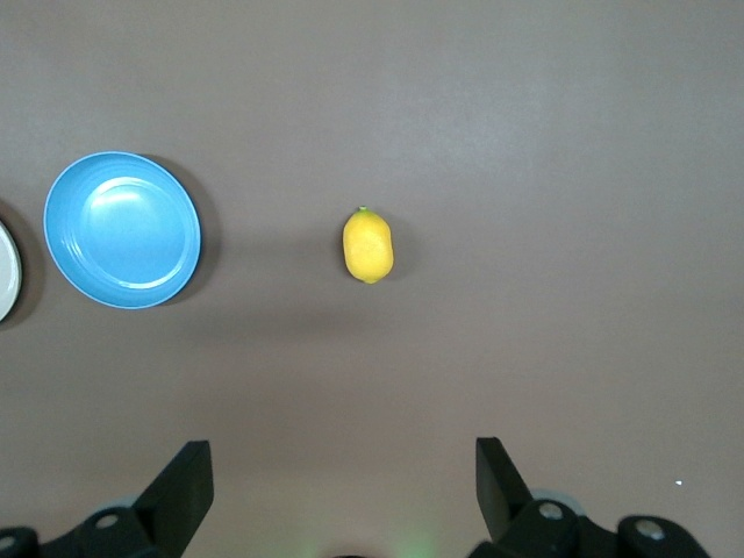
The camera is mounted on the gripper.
true width of the lemon at (367, 245): 0.060 m
the lemon at (367, 245) actual length: 0.095 m
distance camera to the lemon at (367, 245): 0.525 m
